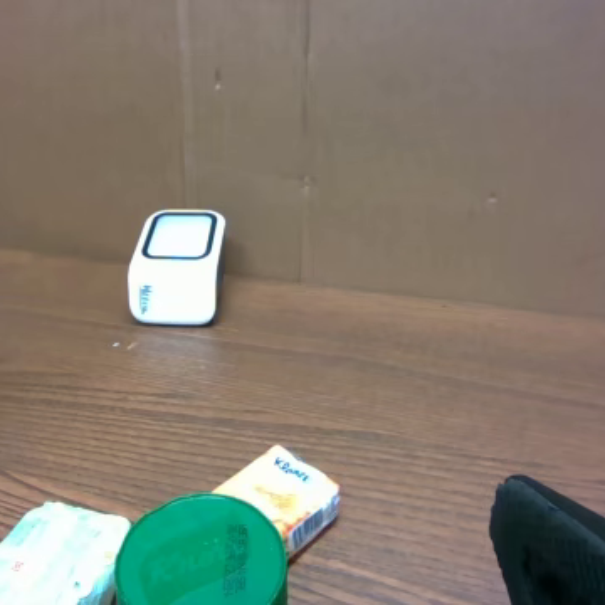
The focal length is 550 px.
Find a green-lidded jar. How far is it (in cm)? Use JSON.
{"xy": [202, 557], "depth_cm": 20.6}
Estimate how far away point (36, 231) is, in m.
0.782
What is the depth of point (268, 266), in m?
0.665
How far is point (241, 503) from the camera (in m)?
0.225
